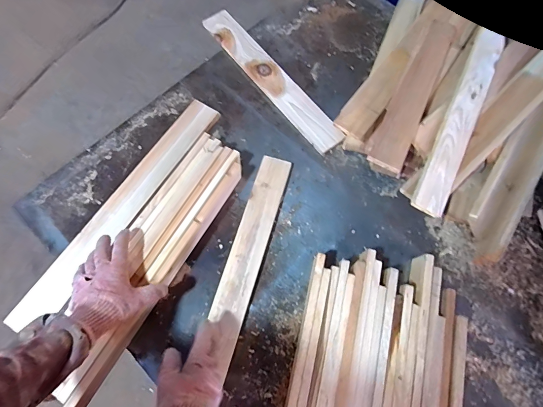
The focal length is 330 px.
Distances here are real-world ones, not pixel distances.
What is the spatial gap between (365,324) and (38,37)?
2170mm

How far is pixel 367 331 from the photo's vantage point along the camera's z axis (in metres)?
0.55

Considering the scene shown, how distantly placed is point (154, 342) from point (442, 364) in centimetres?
48.9

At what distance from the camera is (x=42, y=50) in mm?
1772

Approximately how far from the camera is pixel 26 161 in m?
1.43

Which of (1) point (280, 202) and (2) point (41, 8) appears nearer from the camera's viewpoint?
(1) point (280, 202)

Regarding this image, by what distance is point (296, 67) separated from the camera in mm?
806

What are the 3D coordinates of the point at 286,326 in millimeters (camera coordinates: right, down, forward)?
(28, 225, 607)

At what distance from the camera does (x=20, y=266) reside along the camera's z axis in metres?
1.35

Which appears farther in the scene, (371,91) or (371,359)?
(371,91)

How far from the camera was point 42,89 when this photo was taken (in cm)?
150.6

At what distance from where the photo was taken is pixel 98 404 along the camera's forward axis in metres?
1.07

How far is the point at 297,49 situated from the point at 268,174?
14.01 inches

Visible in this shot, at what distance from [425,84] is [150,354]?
2.347ft

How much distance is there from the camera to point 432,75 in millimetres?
654

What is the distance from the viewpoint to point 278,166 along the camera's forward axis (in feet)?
2.28

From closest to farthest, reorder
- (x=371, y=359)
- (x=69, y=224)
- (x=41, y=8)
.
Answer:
(x=371, y=359)
(x=69, y=224)
(x=41, y=8)

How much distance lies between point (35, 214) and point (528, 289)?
0.97 meters

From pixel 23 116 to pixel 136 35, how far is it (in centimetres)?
63.9

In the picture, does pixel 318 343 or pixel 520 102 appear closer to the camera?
pixel 318 343

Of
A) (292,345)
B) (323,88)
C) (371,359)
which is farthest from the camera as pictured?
(323,88)

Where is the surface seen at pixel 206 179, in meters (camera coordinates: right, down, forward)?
(-0.124, -0.046, 0.632)

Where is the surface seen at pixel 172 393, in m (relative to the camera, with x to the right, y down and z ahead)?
(-0.131, 0.251, 0.439)
